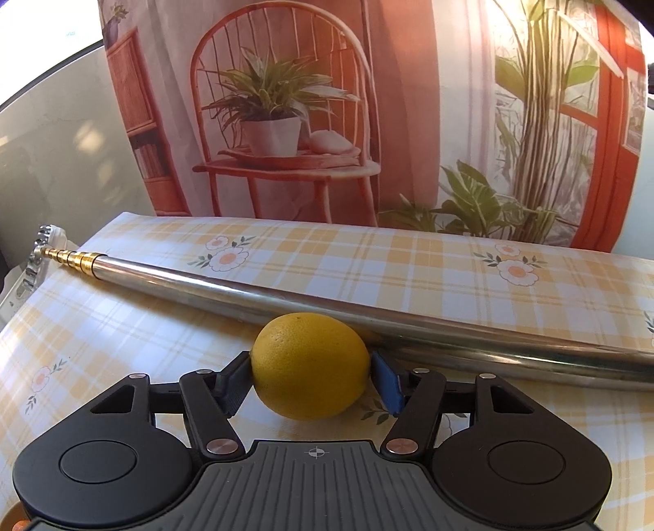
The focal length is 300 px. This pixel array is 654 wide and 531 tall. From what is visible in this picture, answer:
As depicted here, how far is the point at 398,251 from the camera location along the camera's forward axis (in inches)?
10.38

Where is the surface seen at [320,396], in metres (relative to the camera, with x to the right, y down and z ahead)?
(0.003, 0.046, 0.120)

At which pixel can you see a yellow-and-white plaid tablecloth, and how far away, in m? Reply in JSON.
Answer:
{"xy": [368, 262], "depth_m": 0.258}

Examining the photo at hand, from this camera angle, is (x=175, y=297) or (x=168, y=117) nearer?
(x=175, y=297)

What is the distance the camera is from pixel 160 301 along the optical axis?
251 mm

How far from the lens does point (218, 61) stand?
477 millimetres

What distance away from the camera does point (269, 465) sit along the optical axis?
0.05m

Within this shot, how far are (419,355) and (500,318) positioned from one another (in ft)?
0.26

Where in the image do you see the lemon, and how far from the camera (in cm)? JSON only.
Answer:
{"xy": [310, 366], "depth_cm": 11.9}

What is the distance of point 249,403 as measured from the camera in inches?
6.66

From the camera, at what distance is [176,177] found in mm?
735

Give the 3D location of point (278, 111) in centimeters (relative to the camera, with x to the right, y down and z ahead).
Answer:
(-6.8, -33.5, 51.9)

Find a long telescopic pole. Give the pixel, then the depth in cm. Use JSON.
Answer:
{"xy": [286, 302], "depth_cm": 18.9}

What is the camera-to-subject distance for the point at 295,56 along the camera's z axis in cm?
42.8

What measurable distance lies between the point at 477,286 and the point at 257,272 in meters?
0.18

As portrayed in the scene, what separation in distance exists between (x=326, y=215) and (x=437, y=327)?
0.51 metres

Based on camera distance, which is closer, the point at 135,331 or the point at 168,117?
the point at 135,331

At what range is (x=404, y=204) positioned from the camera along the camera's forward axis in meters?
0.56

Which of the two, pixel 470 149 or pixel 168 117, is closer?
pixel 470 149

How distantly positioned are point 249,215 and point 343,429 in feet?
2.17
